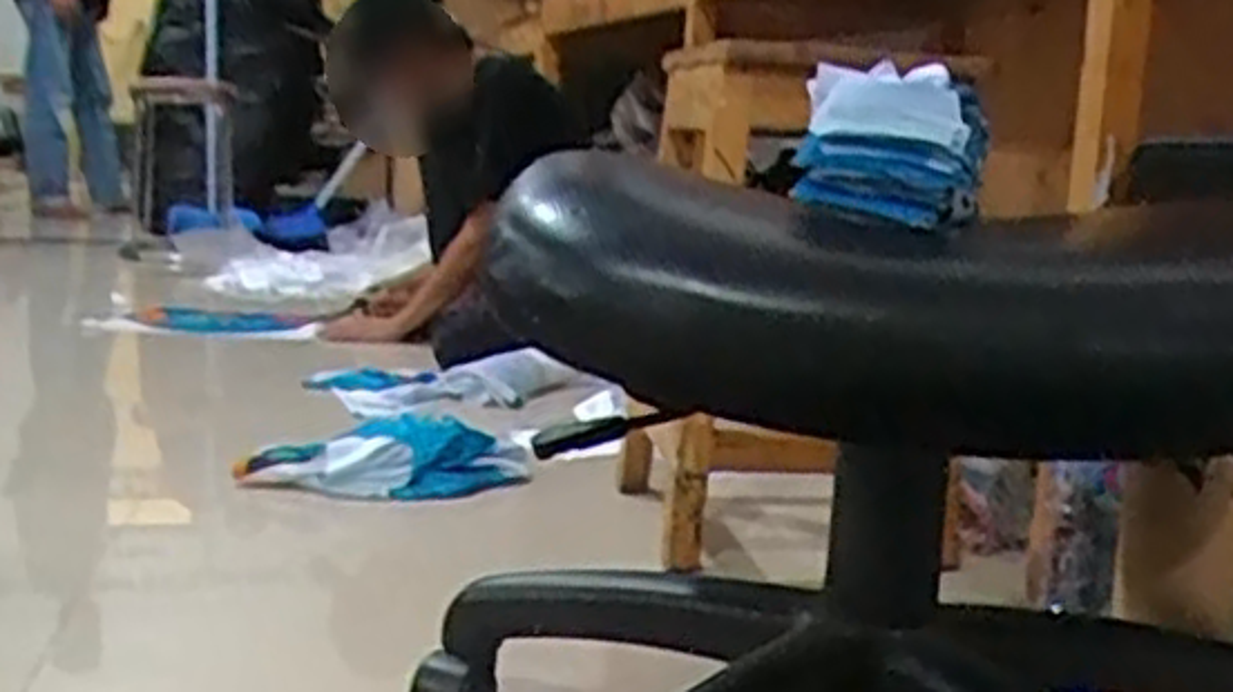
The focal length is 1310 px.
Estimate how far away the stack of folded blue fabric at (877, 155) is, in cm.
61.7
